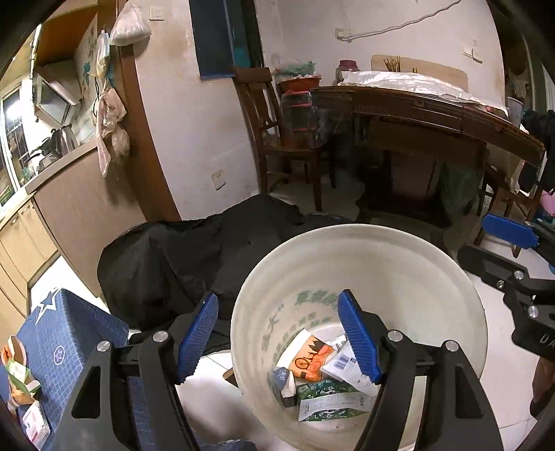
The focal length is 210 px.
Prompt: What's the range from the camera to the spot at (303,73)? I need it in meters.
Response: 1.149 meters

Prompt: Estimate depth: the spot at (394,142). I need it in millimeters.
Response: 546 millimeters

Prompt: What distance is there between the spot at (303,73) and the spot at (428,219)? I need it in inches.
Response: 47.8 inches

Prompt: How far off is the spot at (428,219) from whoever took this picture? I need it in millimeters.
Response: 812 millimeters

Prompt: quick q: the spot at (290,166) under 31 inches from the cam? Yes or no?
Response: no

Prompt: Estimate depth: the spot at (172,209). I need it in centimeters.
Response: 87.0 centimeters

